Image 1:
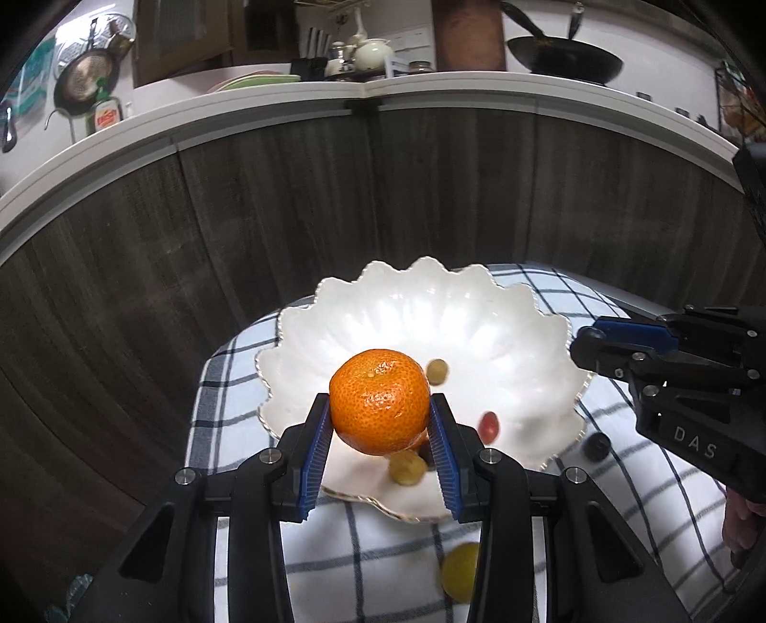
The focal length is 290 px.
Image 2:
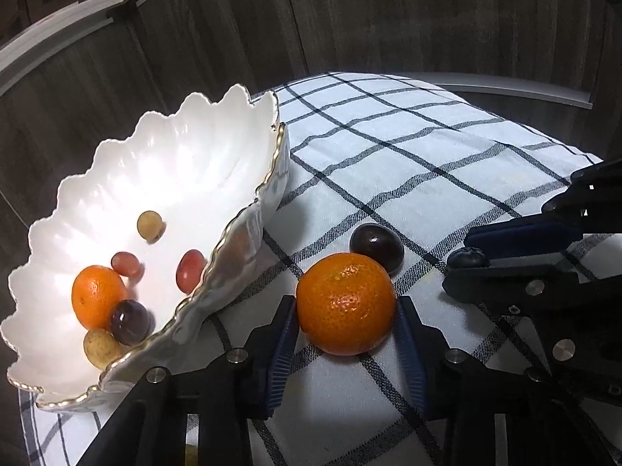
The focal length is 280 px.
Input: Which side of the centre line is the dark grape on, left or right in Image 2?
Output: Left.
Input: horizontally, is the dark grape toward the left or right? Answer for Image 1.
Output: Right.
